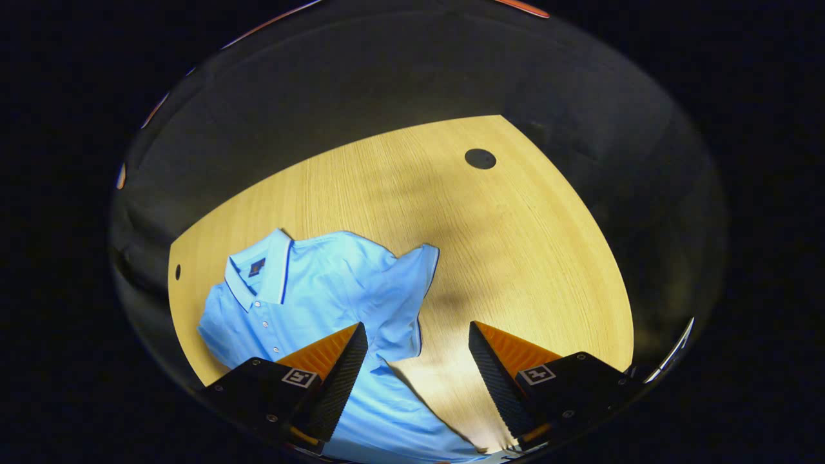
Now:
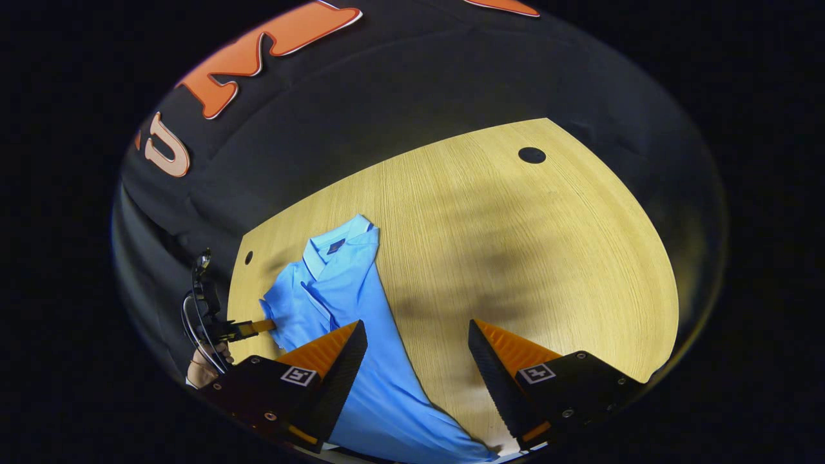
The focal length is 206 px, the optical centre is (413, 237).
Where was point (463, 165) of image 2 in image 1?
[399, 167]
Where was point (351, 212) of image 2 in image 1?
[270, 223]
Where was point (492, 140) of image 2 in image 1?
[435, 139]
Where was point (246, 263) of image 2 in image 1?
[177, 278]
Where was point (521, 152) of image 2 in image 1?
[468, 154]
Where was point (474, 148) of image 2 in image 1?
[413, 147]
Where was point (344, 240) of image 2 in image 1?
[265, 259]
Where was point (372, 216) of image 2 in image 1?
[293, 229]
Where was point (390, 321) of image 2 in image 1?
hidden
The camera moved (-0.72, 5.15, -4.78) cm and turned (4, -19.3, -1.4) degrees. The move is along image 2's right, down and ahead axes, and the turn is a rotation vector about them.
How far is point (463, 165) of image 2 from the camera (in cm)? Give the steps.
Match in image 1: (399, 167)
Lens distortion: too large to triangulate
Estimated depth ~ 37.3 cm
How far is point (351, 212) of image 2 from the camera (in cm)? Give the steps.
Match in image 1: (270, 223)
Lens distortion: too large to triangulate
Estimated depth ~ 42.8 cm
